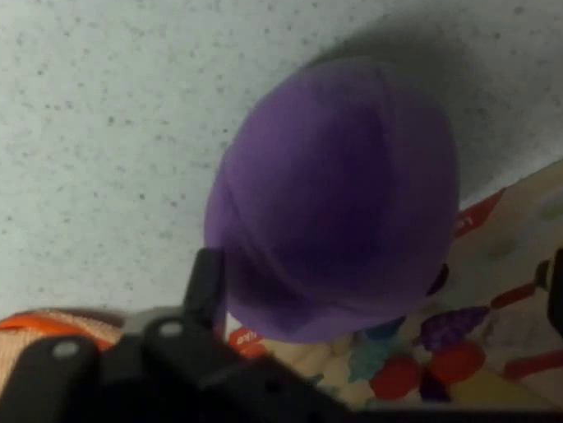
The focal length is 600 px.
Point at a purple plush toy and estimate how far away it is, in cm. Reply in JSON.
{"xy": [332, 206], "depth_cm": 14.2}
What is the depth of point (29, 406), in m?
0.094
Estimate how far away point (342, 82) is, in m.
0.146
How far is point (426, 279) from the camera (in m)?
0.154
